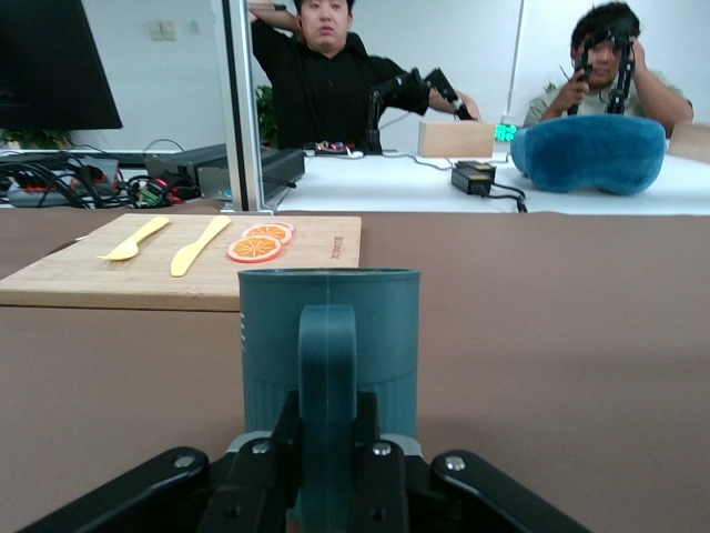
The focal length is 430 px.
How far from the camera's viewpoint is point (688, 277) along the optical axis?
1.464 feet

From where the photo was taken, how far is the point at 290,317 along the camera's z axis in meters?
0.15

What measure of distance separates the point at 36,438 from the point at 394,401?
214 millimetres

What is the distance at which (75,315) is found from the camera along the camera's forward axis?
366 millimetres

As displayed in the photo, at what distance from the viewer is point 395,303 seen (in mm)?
156

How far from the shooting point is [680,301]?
1.298 ft

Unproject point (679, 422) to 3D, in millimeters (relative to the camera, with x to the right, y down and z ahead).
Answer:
(189, 89, 252)

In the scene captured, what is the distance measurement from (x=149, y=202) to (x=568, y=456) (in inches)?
27.45

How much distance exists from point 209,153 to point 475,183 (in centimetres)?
54.3

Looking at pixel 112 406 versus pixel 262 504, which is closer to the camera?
pixel 262 504

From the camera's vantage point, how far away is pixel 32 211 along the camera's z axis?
2.183 feet

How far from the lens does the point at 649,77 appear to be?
4.185ft

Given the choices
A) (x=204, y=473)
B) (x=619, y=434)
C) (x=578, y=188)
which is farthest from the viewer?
(x=578, y=188)

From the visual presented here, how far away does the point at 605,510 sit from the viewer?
0.20 m

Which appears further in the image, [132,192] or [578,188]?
[578,188]

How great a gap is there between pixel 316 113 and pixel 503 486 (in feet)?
4.36

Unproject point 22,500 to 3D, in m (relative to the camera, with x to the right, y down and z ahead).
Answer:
(-0.160, 0.109, 0.204)
